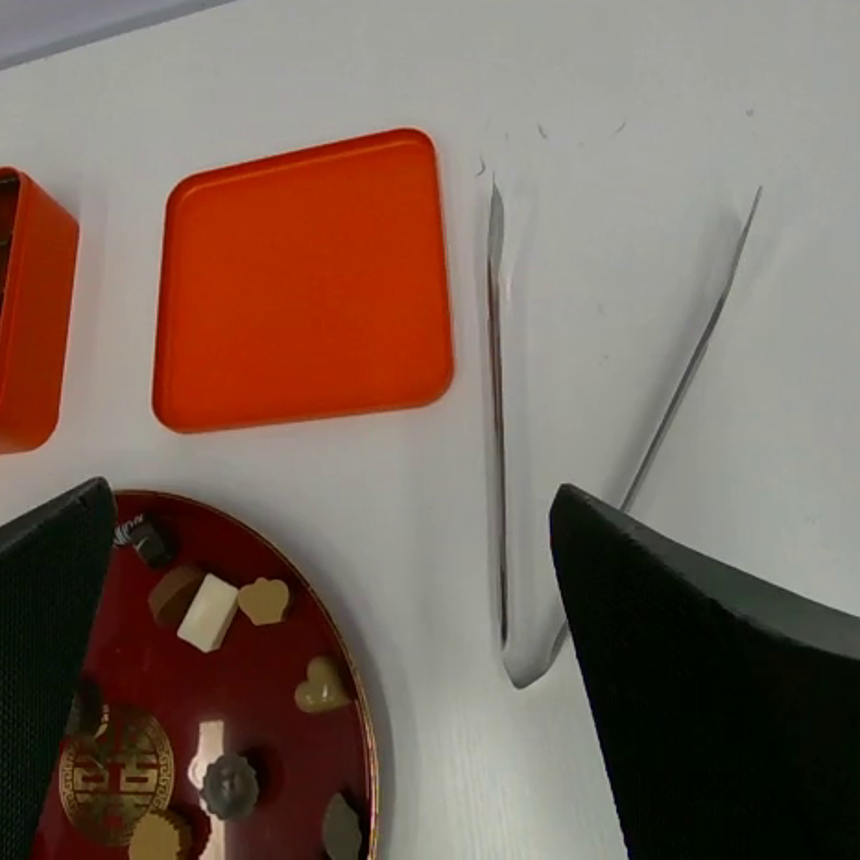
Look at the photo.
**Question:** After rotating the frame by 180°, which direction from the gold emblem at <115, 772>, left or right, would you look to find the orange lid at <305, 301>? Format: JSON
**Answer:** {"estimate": "left"}

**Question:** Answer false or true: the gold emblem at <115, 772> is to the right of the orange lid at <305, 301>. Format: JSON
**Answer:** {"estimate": "false"}

